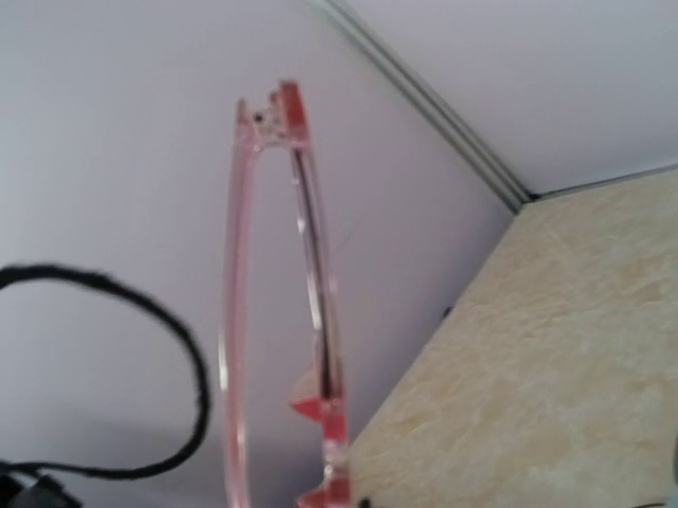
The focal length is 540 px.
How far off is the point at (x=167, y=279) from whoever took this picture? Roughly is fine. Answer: 69 centimeters
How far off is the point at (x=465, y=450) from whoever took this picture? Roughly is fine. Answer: 52 centimeters
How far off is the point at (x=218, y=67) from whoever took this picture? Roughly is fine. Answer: 74 centimeters
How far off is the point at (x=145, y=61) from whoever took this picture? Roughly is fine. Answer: 70 centimeters
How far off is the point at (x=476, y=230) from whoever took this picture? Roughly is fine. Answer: 87 centimeters
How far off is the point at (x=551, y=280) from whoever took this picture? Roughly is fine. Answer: 62 centimeters
